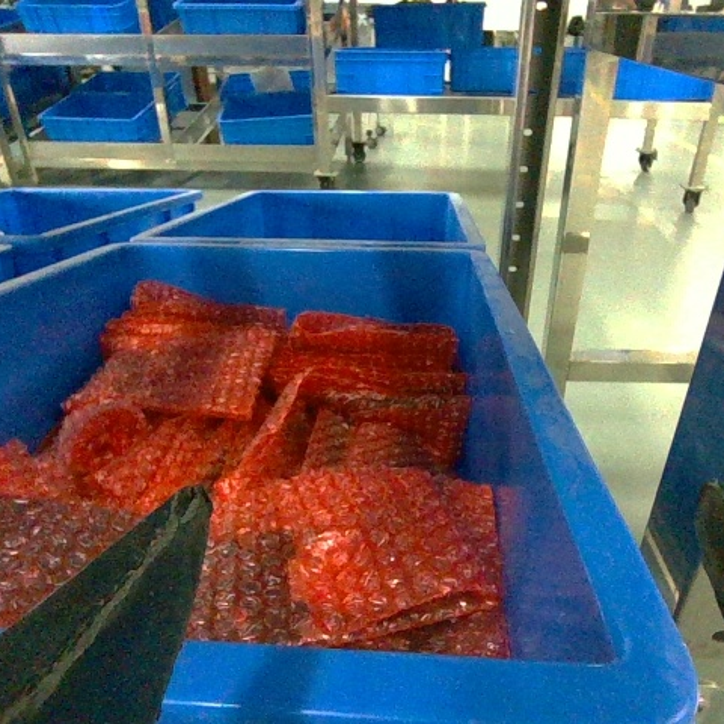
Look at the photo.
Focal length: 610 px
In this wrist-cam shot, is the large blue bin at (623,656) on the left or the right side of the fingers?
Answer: right
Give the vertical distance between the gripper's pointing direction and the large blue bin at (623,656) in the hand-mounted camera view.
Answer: 1.8 inches down
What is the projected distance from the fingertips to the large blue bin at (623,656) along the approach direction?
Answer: approx. 0.2 inches
